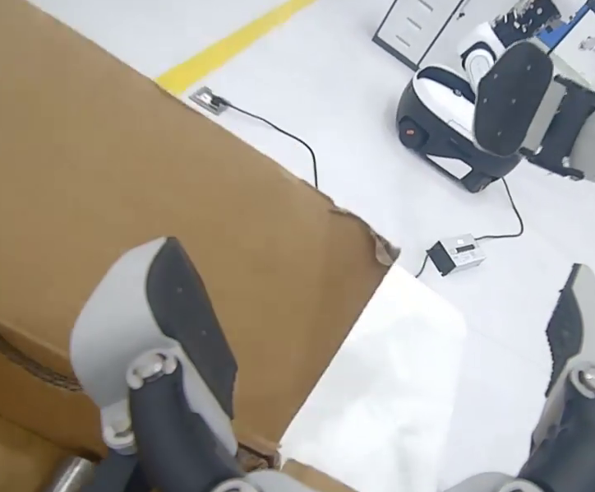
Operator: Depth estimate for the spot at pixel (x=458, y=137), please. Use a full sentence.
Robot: The spot at pixel (x=458, y=137) is at a depth of 1.77 m.
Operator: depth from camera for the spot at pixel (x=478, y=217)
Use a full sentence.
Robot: The camera is separated from the spot at pixel (x=478, y=217) by 1.92 m.
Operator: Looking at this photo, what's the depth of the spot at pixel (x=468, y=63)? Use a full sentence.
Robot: The range from the camera to the spot at pixel (x=468, y=63) is 1.73 m.
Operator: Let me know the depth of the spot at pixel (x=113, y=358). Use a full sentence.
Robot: The camera depth at the spot at pixel (x=113, y=358) is 0.08 m.
